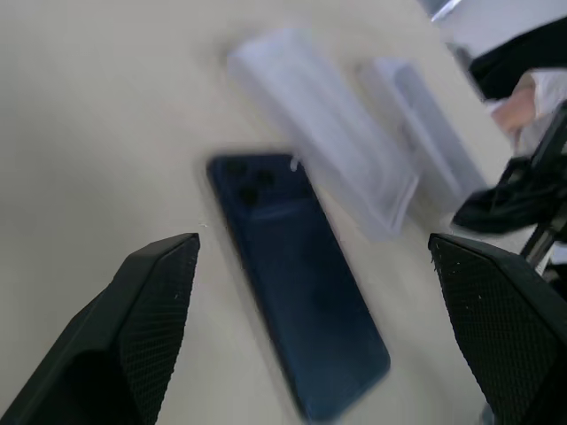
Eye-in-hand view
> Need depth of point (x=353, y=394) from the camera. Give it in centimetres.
19.3 centimetres.
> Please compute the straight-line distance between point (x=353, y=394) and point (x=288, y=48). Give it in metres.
0.273 metres.
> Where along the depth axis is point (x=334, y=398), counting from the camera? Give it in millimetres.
184 millimetres.
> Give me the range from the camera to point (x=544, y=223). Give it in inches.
9.0 inches.
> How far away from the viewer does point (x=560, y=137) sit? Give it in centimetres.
21.4 centimetres.
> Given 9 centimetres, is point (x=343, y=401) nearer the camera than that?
No.
